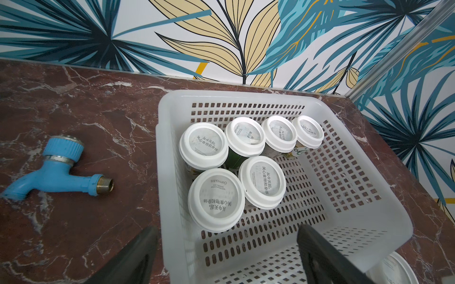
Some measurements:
How far is the cup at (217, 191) from the closed-fingertip point along each camera axis (x right, y down, z forward)? Report x, y, z in inches, measured from the fingertips. Answer: [-0.5, 0.4, 4.3]
where's the small blue tap fitting relative to the fingertips? xyz in inches, axes x right, y down, z forward Answer: [-8.8, -0.2, 4.3]
